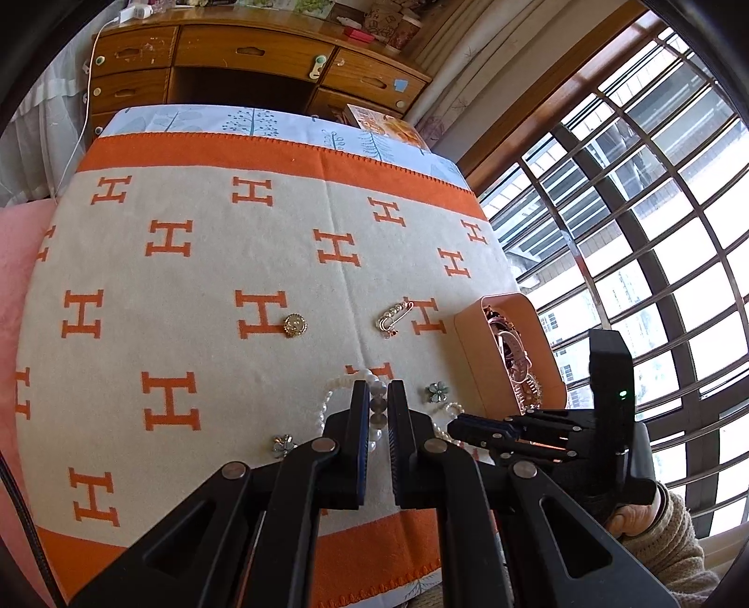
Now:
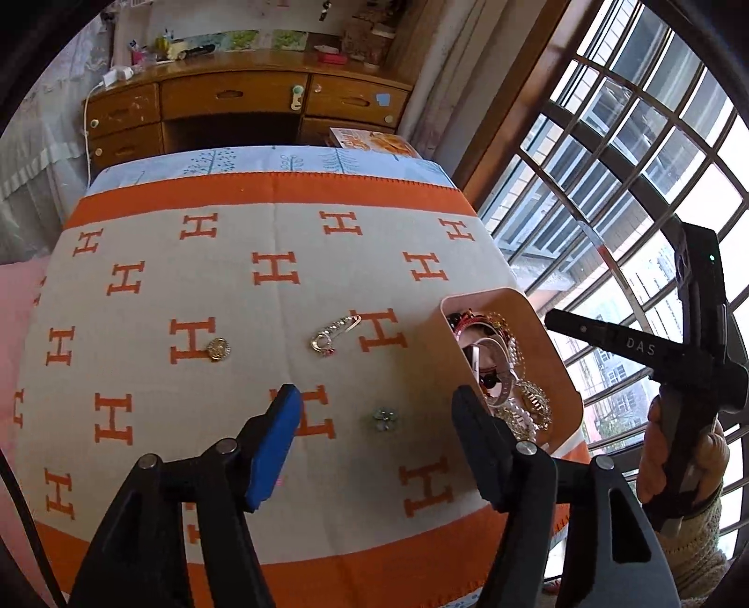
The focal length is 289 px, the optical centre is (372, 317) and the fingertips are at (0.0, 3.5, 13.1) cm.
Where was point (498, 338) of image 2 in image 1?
[514, 332]
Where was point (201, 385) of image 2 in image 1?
[278, 361]
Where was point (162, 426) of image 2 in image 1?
[237, 408]
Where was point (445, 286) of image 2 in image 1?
[469, 283]
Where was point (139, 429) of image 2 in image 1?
[207, 411]
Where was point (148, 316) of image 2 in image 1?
[205, 284]
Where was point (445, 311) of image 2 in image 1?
[483, 308]
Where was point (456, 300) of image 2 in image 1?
[488, 300]
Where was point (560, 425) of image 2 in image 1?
[549, 408]
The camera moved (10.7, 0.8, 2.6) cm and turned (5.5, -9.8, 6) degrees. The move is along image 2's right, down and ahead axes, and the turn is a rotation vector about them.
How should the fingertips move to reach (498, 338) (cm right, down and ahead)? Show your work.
Same point in image 1: (514, 332)
Lens distortion: too large to triangulate
Depth: about 26.1 cm
Right of the camera: about 12.3 cm
Down from the camera: about 2.0 cm
From the fingertips = (right, down, depth) - fingertips = (12.3, 2.0, 26.1) - (0.0, 3.5, 13.1) = (12.3, -1.5, 13.0) cm
Between the fingers? no
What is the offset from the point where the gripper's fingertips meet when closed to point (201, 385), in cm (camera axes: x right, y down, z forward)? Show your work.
Same point in image 1: (278, 361)
Lens distortion: too large to triangulate
Depth: about 20.1 cm
Right of the camera: about -13.9 cm
Down from the camera: about 5.5 cm
From the fingertips = (right, down, depth) - fingertips = (-13.9, 5.5, 20.1) - (0.0, 3.5, 13.1) = (-13.9, 2.0, 7.0) cm
Between the fingers? no
